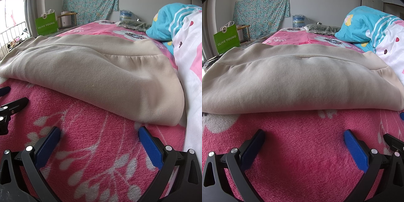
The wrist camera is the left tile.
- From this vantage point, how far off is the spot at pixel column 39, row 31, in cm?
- Around 65.4cm.
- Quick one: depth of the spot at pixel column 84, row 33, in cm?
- Roughly 42.2cm from the viewpoint.
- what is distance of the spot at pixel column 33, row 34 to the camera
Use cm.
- 106.6cm or so.
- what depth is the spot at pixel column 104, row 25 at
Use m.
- Depth: 0.601m.
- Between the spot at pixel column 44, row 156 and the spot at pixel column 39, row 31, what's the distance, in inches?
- Around 46.5in, point to point.
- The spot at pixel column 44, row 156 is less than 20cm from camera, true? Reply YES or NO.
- YES
